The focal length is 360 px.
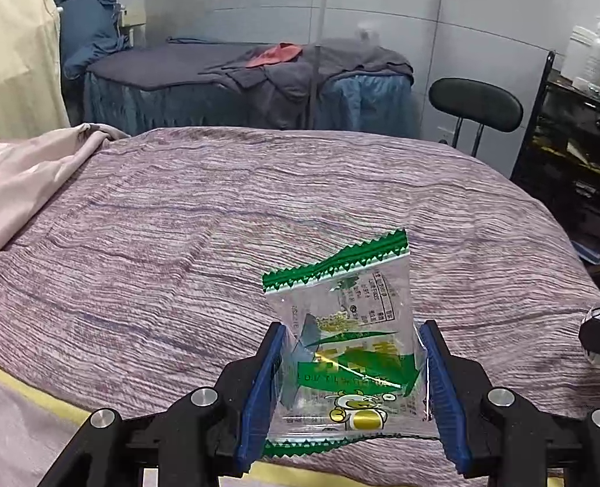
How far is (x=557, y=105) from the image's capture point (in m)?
0.554

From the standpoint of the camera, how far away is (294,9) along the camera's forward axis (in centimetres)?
140.2

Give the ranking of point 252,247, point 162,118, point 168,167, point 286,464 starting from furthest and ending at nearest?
point 162,118 → point 168,167 → point 252,247 → point 286,464

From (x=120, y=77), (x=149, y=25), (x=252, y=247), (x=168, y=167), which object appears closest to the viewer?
(x=252, y=247)

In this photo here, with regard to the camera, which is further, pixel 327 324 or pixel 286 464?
pixel 286 464

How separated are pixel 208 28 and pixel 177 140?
1767 millimetres

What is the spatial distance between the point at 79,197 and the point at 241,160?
0.798 feet

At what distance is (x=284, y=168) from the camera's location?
41.2 centimetres

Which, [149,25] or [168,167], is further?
[149,25]

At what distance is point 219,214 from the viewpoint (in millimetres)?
357

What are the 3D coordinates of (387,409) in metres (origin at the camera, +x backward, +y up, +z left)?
(-0.092, -0.048, -0.024)

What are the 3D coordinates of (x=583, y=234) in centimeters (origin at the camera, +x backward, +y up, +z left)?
(-63.9, 2.0, -65.3)

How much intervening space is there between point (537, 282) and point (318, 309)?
237 millimetres

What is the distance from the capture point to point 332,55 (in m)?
0.879

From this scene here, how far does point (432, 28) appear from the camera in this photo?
1.060 meters

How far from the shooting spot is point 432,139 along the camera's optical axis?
128.7 centimetres

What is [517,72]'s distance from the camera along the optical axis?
3.060 ft

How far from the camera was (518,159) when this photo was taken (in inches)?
26.77

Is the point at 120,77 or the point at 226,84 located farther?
the point at 120,77

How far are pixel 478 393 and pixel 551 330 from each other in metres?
0.200

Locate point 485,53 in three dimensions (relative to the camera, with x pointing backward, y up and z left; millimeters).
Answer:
(-977, 663, -613)

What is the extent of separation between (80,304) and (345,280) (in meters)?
0.265

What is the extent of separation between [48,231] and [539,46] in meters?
1.329
